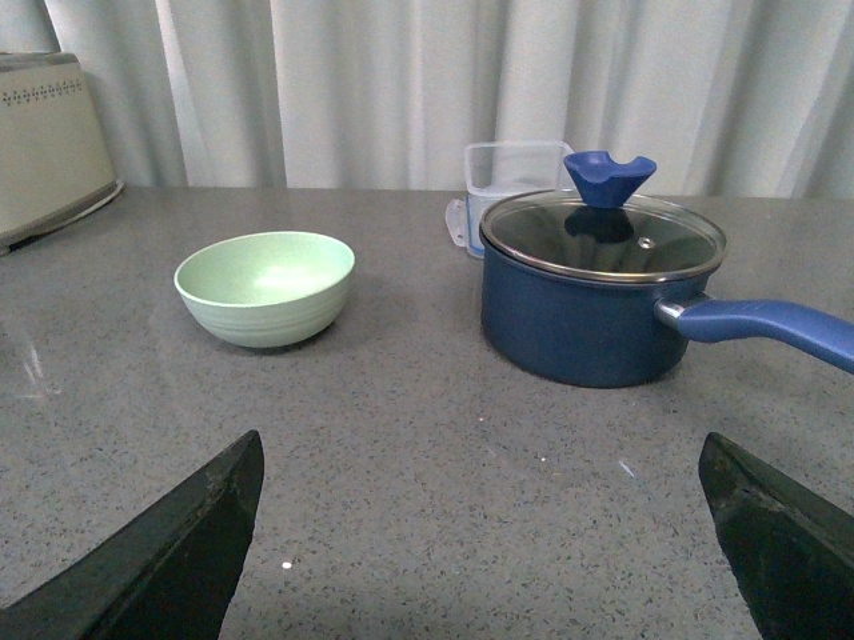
Determine where the long handle lies with respect to the gripper's fingertips, reporting x, y, z in inches with camera axes x right, y down, z forward.
Answer:
(6.4, -0.9, 6.8)
